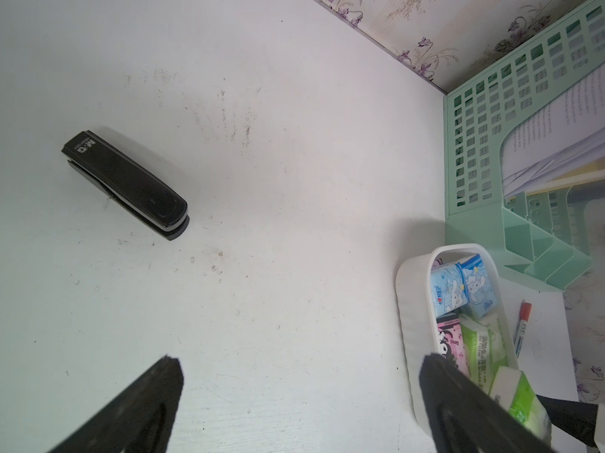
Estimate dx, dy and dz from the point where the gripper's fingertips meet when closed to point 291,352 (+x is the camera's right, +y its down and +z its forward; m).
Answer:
(-0.013, 0.081, 0.187)

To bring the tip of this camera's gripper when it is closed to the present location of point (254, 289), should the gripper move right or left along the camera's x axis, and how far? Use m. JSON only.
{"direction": "left", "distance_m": 0.052}

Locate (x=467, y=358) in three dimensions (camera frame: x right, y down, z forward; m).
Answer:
(0.213, 0.160, 0.330)

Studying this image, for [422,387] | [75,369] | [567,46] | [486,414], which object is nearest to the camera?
[486,414]

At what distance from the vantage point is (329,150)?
0.360 meters

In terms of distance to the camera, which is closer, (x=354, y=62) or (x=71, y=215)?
(x=71, y=215)

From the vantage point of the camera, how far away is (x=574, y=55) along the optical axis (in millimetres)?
350

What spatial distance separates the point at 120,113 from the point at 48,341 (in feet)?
0.642

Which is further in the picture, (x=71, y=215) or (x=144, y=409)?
(x=71, y=215)

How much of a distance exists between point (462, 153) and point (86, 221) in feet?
1.807

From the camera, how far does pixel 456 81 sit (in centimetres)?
55.6

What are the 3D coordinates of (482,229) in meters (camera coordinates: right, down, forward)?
(0.283, 0.004, 0.399)

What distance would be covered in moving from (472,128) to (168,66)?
1.613 feet

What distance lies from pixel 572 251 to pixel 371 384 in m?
0.465

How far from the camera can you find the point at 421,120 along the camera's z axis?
1.578ft

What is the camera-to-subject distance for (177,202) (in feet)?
0.714

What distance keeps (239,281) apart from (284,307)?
0.194 ft

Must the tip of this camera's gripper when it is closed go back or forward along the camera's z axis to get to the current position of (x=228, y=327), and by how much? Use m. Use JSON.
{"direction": "forward", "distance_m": 0.162}

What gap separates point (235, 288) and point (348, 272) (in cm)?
14.7

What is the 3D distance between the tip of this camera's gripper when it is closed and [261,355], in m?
0.193

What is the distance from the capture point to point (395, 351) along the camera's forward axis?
1.154ft

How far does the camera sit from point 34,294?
200mm

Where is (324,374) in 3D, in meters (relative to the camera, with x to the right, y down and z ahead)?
(0.026, 0.161, 0.298)

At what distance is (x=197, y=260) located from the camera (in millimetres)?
256

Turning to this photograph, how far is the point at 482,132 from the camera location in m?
0.440

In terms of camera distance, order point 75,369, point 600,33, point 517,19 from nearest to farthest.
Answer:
point 75,369 → point 600,33 → point 517,19

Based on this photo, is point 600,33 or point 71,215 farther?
point 600,33
